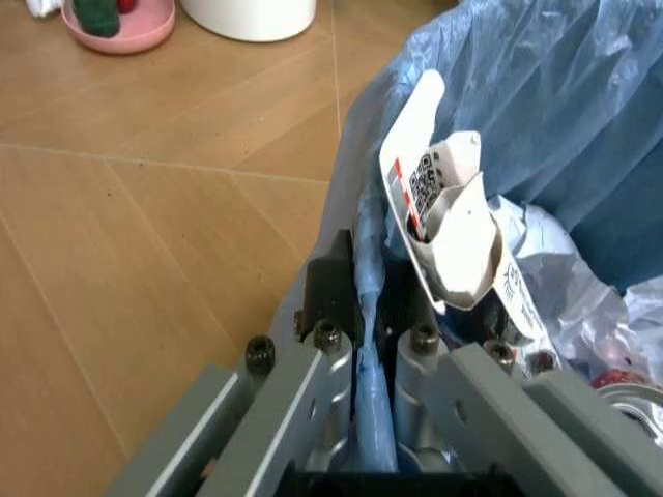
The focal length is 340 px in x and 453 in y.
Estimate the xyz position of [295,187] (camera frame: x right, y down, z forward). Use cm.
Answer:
(-6.0, -8.1, 57.5)

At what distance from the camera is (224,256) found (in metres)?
0.489

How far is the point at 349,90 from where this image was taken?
733 millimetres

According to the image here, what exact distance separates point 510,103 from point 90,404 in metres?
0.459

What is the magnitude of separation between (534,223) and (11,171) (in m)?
0.682

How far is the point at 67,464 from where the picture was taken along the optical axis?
0.344 m

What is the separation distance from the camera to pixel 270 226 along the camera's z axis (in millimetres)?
529

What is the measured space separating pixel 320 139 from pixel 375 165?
1.784ft

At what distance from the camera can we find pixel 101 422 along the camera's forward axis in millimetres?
365

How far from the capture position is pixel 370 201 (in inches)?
4.44

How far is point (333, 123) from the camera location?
0.671 meters

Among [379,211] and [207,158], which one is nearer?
[379,211]

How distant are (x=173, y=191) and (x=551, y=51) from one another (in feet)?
1.676

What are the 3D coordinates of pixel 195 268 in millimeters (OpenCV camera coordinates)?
(-192, 19, 471)

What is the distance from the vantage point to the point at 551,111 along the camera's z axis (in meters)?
0.188

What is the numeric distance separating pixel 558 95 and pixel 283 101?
22.30 inches

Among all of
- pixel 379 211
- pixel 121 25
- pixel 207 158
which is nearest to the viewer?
pixel 379 211

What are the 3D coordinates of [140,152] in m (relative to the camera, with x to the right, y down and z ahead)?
(-0.319, -0.123, 0.553)

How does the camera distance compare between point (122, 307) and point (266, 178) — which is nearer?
point (122, 307)

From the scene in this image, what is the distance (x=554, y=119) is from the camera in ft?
0.624

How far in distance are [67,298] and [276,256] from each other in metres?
0.272

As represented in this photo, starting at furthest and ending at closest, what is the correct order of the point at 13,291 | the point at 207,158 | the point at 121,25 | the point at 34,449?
the point at 121,25
the point at 207,158
the point at 13,291
the point at 34,449

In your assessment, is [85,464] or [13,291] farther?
[13,291]
